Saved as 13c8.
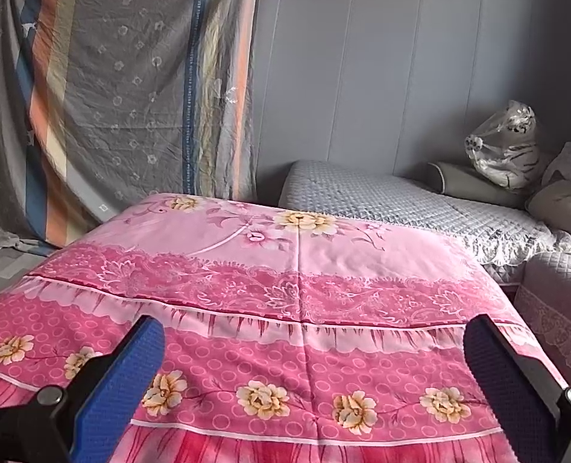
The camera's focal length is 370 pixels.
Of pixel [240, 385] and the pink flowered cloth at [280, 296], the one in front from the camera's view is pixel [240, 385].
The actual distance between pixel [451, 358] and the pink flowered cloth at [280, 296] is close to 0.23 metres.
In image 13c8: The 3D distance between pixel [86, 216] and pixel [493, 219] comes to 1.93 metres.
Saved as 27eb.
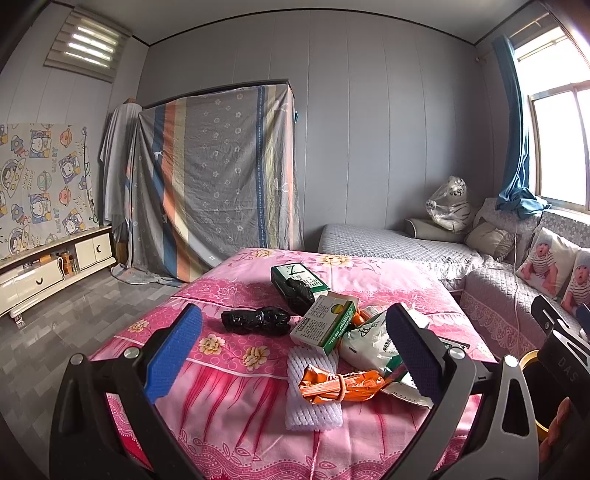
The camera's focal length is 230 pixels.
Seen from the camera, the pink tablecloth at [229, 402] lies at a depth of 0.23 metres.
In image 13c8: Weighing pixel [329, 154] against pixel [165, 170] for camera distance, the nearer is pixel [165, 170].
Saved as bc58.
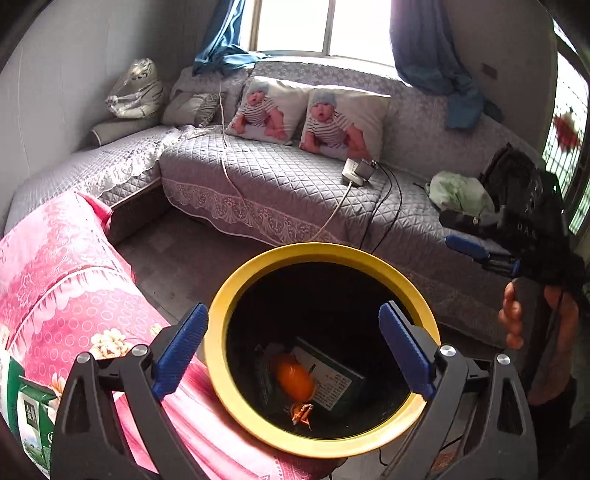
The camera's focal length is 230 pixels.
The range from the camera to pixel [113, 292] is 0.21 metres.
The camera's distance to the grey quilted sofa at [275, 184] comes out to 0.69 metres.
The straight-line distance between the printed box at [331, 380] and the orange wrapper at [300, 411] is 0.08 metres.
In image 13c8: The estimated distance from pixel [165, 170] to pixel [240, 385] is 1.42 metres.
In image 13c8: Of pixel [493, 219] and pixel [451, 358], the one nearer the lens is pixel [451, 358].
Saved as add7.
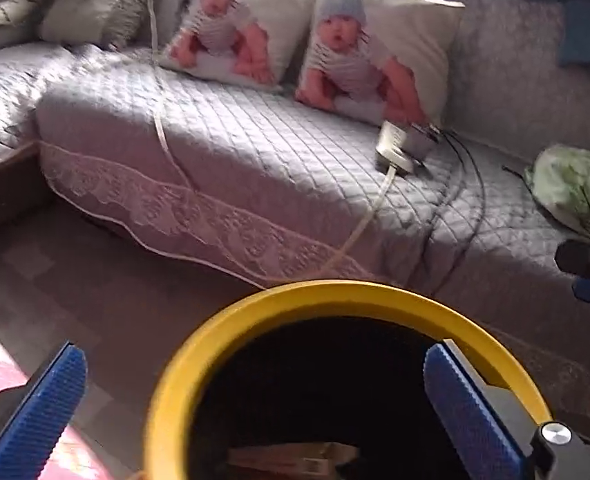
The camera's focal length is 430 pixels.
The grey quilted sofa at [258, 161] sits 0.71 metres from the camera.
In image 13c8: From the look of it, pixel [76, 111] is 1.50 metres from the camera.
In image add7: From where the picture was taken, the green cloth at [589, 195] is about 0.69 metres away.
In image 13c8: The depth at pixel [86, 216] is 1.64 metres.
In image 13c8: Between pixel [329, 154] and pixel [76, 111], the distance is 1.39 metres.
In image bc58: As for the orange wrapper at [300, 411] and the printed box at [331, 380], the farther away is the printed box.
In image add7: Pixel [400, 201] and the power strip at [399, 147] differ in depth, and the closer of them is pixel [400, 201].
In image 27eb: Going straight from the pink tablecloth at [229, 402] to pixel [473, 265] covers 1.50 metres.
